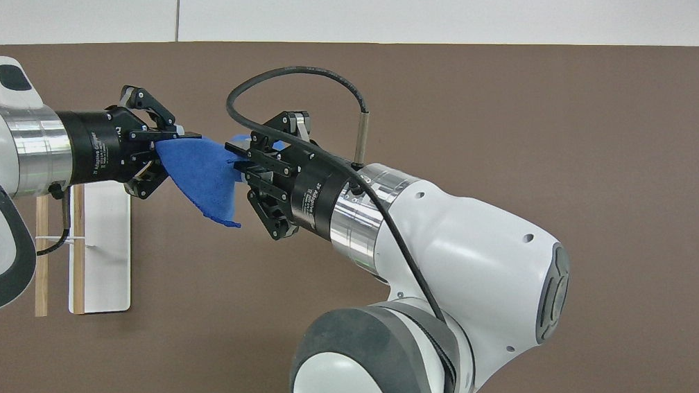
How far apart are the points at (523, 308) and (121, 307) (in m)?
0.764
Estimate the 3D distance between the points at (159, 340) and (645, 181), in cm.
92.3
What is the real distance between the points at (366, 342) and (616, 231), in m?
0.725
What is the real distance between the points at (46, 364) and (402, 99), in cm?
79.5
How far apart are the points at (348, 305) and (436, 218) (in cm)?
52.8
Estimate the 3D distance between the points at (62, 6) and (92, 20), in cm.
6.6
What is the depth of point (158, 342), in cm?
83.7
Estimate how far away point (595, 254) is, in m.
0.849
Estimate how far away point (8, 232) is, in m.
0.380
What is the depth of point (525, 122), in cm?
88.2
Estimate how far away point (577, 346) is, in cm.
83.9
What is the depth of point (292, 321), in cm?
84.3
